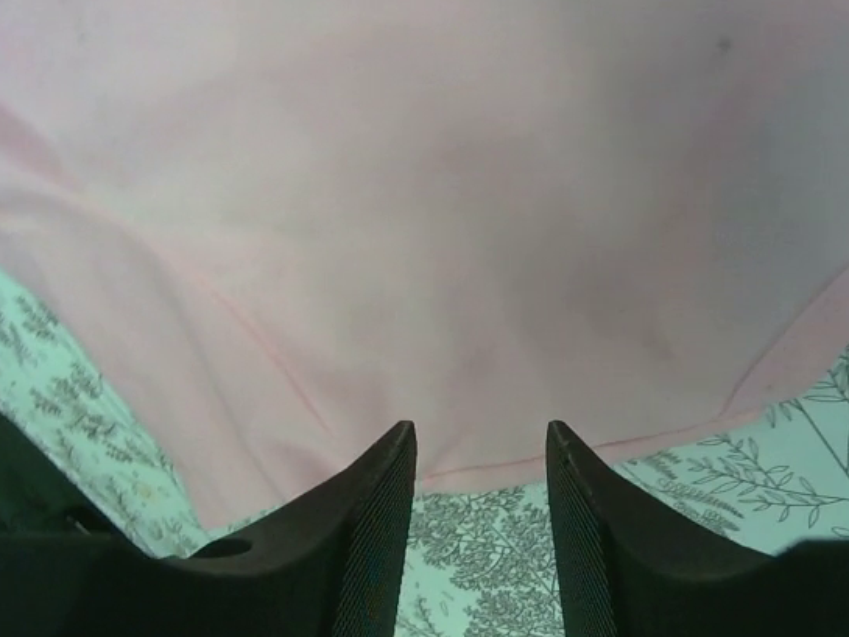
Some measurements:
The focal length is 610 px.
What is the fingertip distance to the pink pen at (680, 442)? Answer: not in this picture
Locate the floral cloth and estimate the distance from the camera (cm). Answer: (485, 598), 25.8 centimetres
